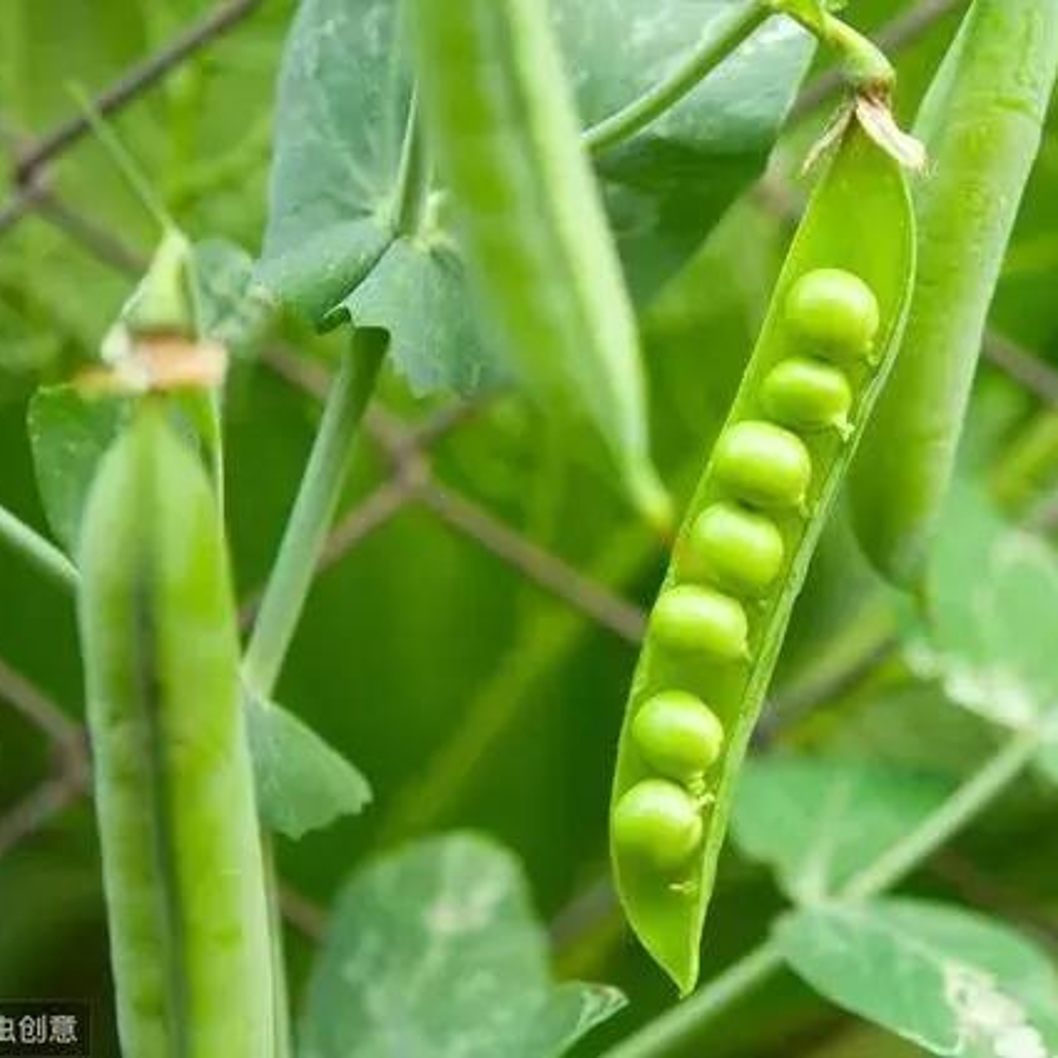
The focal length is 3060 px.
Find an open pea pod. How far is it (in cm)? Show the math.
Pixel: (755, 543)
Opposite edges: (636, 932), (875, 148)
Span in pixels = √((875 - 636)² + (932 - 148)²) = 820 px
True span ≈ 7.4 cm
Depth = focal length × true span / span in pixels = 3060 × 7.4 / 820 = 27.6 cm
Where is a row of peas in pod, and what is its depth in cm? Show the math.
Pixel: (738, 558)
Opposite edges: (633, 852), (842, 270)
Span in pixels = √((842 - 633)² + (852 - 270)²) = 618 px
True span ≈ 5.6 cm
Depth = focal length × true span / span in pixels = 3060 × 5.6 / 618 = 27.7 cm
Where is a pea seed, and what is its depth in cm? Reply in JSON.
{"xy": [763, 464], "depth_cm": 27.4}
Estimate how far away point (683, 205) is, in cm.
32.2
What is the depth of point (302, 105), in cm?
31.7
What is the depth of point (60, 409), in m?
0.294
